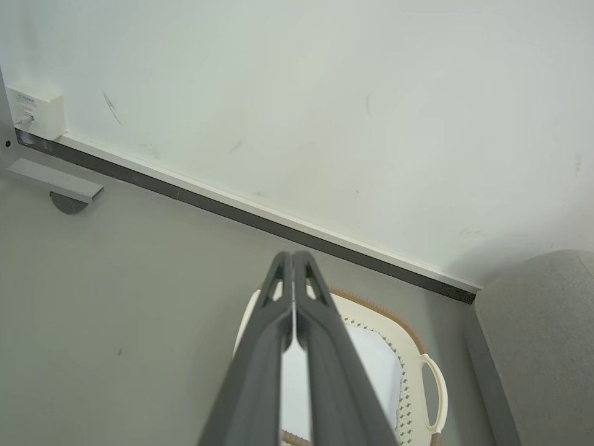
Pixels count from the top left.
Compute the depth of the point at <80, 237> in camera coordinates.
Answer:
0.575 m
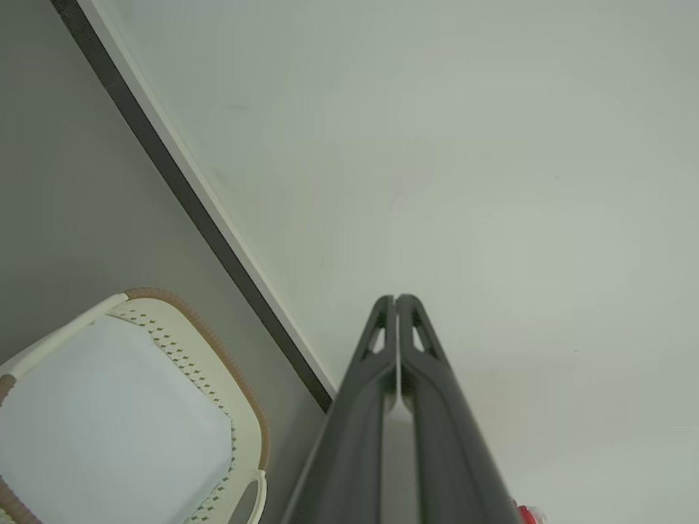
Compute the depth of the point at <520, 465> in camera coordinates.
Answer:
0.856 m
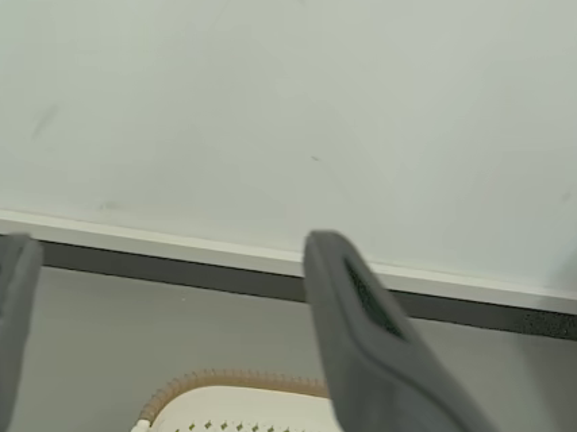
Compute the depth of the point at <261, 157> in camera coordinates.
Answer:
0.698 m
